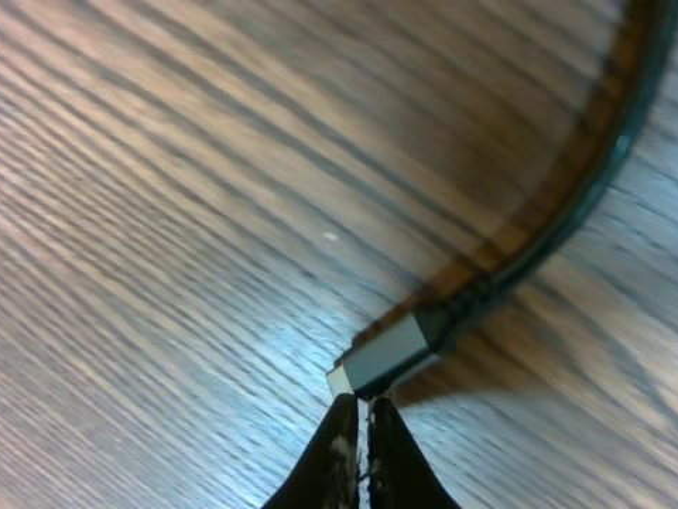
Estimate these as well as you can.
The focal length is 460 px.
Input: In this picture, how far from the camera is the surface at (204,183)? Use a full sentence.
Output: The camera sees the surface at (204,183) at a depth of 4.0 inches.
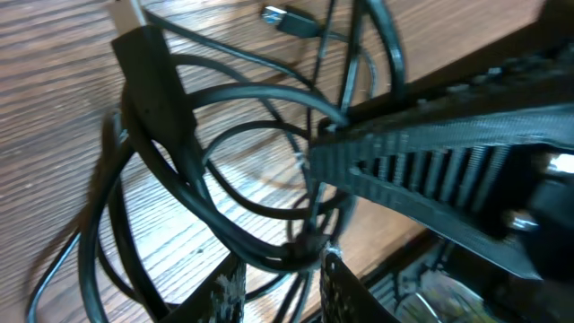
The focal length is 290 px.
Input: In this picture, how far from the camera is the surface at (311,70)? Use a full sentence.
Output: The camera sees the surface at (311,70) at a depth of 8.7 inches.
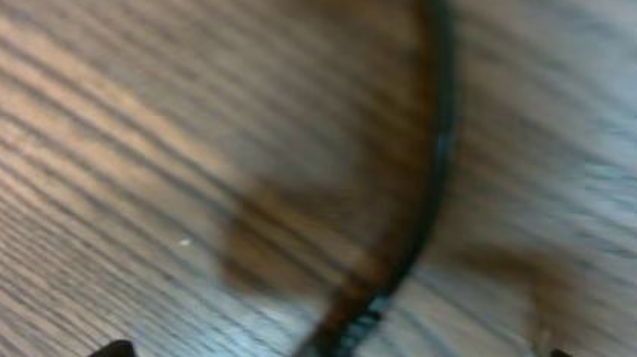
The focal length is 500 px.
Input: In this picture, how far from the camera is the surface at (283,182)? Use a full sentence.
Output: The camera sees the surface at (283,182) at a depth of 4.3 inches.
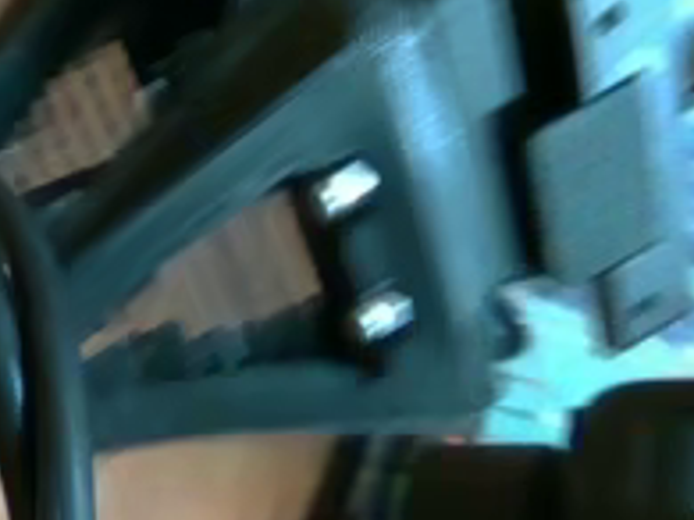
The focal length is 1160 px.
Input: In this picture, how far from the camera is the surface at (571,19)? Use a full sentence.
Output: The camera sees the surface at (571,19) at a depth of 5.6 inches.
